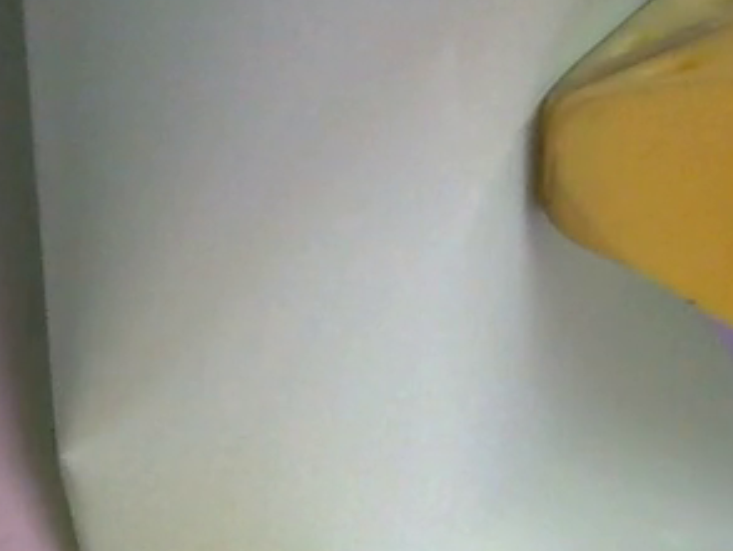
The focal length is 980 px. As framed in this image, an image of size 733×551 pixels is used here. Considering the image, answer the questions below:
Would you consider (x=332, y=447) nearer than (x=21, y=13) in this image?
No

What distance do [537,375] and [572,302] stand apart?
0.034ft

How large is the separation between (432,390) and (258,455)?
25 mm

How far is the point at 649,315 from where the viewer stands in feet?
0.468

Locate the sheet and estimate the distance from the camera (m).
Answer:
(340, 148), 0.080 m

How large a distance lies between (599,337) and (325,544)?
0.055 meters

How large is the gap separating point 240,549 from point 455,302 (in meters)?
0.033

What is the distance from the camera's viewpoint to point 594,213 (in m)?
0.102

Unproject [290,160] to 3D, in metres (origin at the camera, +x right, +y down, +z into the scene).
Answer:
(-0.006, -0.009, 0.076)

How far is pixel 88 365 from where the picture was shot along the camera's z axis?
64mm

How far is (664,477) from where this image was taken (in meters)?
0.158

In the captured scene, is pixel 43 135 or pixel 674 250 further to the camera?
pixel 674 250

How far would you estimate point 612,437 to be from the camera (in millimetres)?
142

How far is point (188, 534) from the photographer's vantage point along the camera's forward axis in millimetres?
76

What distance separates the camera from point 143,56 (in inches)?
2.47

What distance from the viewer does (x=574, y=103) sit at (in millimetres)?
100

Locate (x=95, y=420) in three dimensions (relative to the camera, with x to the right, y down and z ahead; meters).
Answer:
(-0.018, 0.010, 0.066)
